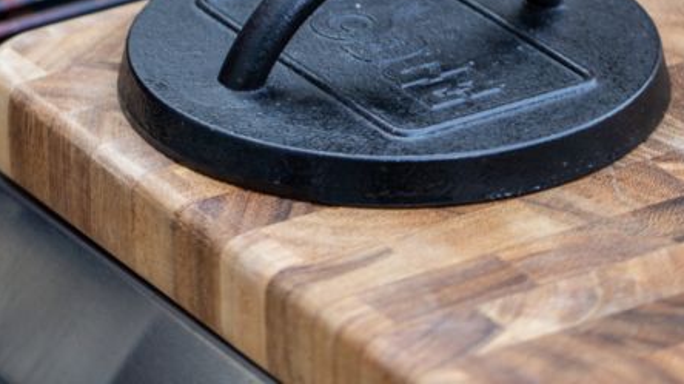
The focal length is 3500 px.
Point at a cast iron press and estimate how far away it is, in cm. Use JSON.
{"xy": [396, 70], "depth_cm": 98.3}
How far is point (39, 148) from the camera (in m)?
0.995
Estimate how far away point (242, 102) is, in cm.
96.6
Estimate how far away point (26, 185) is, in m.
1.011
